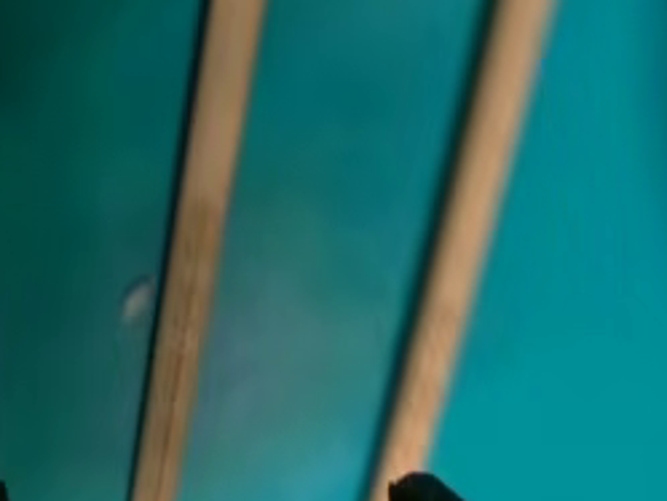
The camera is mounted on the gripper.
the spot at [590, 443] vs the spot at [416, 108] nearer: the spot at [416, 108]
depth reading for the spot at [590, 218]: 13.4 centimeters
camera range to the spot at [491, 113]: 12.2 centimeters
sensor-to-spot at [269, 368] distance: 13.8 centimeters
Distance (the spot at [269, 368], the spot at [392, 330]): 2.0 centimeters
the spot at [65, 451] z distance from camera: 14.1 centimeters
dist the spot at [491, 113] to the spot at [416, 108]: 1.0 centimeters
